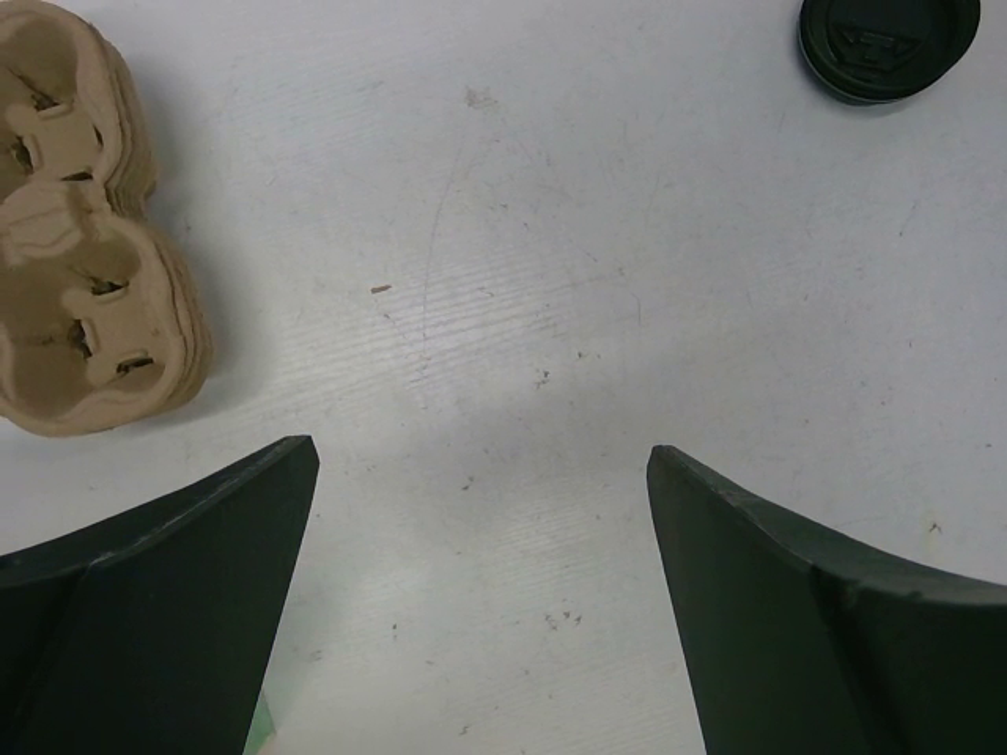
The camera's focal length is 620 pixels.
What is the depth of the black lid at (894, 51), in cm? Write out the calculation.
Real size ~ 8.8 cm
Opposite edges: (803, 51), (965, 51)
Size in pixels = 965 - 803 = 162 px
Distance from the camera = focal length * real size / size in pixels = 620 * 8.8 / 162 = 33.7 cm
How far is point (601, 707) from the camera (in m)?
0.385
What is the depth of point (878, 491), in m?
0.381
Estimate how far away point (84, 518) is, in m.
0.377
